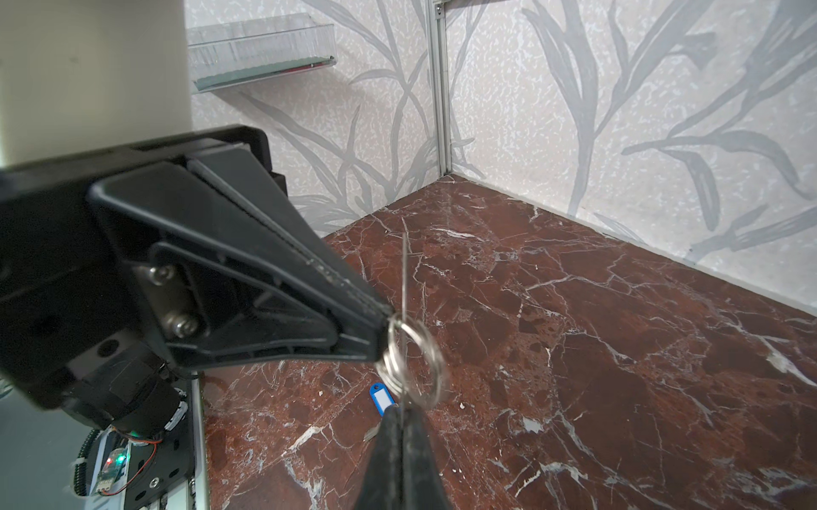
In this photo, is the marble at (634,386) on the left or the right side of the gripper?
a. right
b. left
a. right
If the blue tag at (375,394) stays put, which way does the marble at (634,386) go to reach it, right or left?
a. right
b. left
b. left
